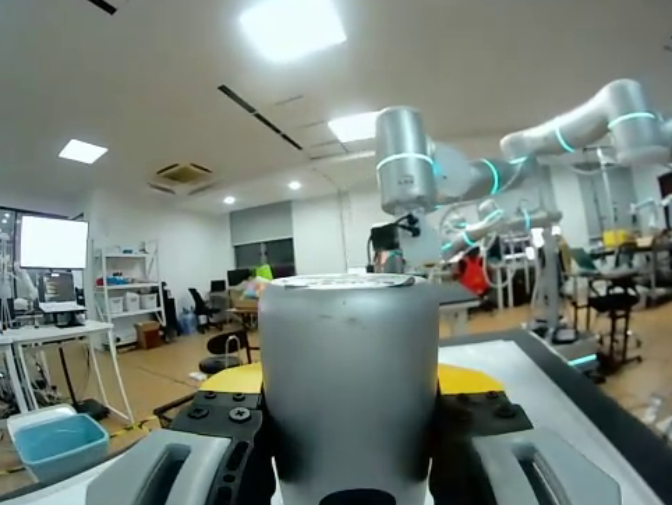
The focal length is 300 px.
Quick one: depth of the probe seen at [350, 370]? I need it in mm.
67 mm.
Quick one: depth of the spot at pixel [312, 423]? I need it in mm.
68 mm.
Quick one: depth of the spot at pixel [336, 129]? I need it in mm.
3206 mm.
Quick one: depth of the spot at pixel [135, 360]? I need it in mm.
2986 mm.
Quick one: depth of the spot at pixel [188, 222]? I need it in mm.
5241 mm.
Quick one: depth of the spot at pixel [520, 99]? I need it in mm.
2504 mm.
